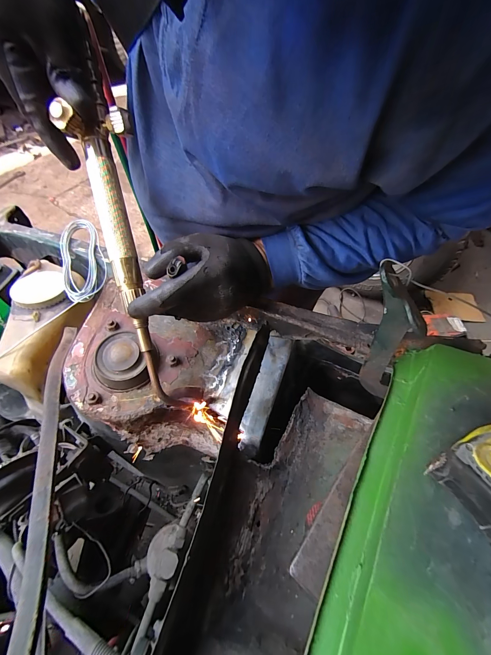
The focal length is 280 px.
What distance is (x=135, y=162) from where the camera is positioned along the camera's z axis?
32.9 centimetres

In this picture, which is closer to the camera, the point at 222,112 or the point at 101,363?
the point at 222,112

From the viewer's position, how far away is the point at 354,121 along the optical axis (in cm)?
16.7

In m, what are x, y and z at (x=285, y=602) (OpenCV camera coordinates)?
(0.038, 0.262, 0.263)

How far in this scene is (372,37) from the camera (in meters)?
0.137

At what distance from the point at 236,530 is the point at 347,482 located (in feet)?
0.446

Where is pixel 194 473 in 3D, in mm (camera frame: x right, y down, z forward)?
(-85, 245, 462)

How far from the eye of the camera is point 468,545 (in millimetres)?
176

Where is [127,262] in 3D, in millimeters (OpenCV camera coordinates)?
(-122, -67, 283)

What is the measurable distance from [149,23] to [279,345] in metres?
0.335

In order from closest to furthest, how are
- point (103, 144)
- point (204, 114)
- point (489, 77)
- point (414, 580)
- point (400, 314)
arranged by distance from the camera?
point (489, 77)
point (414, 580)
point (204, 114)
point (400, 314)
point (103, 144)

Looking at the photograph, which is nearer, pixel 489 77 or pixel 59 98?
pixel 489 77

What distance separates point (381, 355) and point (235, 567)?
0.826 ft

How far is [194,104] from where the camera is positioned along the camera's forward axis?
20.6 cm

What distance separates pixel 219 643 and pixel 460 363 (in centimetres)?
32.2

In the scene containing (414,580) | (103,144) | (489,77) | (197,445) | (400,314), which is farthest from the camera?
(197,445)

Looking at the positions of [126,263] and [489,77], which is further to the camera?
[126,263]

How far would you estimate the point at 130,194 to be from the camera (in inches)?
88.57

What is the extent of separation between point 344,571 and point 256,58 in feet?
1.089

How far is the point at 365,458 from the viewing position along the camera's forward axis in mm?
234

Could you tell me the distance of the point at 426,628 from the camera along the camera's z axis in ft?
0.504

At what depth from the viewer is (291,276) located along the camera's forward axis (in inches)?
13.46

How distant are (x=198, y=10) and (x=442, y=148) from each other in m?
0.169
